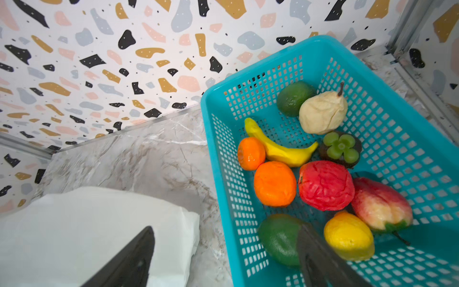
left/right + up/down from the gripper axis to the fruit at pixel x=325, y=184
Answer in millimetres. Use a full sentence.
In the gripper's frame, pointing the fingers straight at the fruit at pixel x=325, y=184 calls for a shift of 139 mm to the right and 61 mm down.
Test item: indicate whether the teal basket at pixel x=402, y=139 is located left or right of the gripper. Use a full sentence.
In this image, the teal basket at pixel x=402, y=139 sits on the gripper's right.
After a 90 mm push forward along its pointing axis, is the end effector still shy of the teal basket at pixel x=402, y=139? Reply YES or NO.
YES.
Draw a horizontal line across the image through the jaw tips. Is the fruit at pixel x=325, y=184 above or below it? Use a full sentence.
The fruit at pixel x=325, y=184 appears above the jaw tips in the image.
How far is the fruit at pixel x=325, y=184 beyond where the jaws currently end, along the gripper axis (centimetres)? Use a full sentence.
Along where the gripper points, the separation between its tips and the fruit at pixel x=325, y=184 is 10.9 cm.
